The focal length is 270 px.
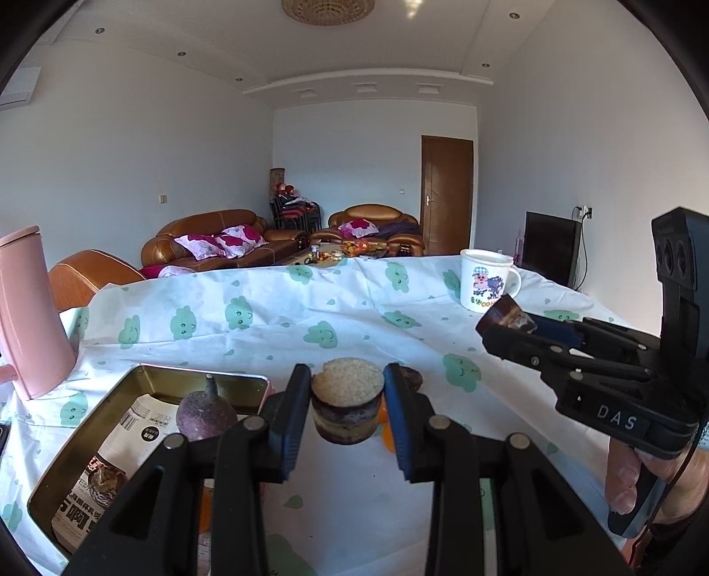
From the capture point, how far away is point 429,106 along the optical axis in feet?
11.453

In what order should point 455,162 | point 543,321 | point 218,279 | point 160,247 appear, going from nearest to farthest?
point 543,321 < point 218,279 < point 160,247 < point 455,162

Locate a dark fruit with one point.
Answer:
[410,377]

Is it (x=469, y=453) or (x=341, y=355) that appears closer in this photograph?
(x=469, y=453)

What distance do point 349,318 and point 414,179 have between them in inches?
168.44

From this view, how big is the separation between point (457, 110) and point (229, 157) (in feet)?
12.142

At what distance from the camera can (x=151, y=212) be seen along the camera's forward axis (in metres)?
2.137

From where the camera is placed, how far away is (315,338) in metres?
0.357

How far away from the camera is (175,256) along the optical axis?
2.109m

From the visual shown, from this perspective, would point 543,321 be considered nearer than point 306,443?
Yes

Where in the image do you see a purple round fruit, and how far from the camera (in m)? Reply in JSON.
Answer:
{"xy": [206, 414], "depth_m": 0.163}

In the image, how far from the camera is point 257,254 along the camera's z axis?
273.0 cm

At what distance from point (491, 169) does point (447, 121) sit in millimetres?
1207

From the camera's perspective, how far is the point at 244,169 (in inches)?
141.34

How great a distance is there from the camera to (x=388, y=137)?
383.2 cm

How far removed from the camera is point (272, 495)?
0.147 metres

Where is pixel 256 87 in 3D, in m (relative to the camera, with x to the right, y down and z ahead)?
(-1.380, -3.298, 2.982)

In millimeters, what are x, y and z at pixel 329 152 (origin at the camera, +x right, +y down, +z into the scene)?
(-295, -2565, 4094)

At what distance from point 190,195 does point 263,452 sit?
3428mm

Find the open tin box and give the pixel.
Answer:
(58,483)
